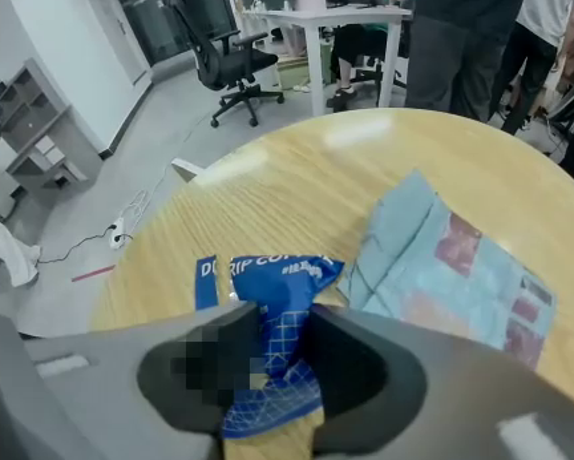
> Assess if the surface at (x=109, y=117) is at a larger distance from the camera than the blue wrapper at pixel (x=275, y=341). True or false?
true
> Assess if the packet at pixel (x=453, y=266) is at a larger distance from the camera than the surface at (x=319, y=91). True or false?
false
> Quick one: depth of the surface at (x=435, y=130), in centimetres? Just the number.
18.0
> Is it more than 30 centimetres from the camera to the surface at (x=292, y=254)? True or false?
false
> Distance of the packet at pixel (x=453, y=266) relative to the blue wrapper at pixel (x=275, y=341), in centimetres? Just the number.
11.9
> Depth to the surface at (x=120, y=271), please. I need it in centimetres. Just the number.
15.7
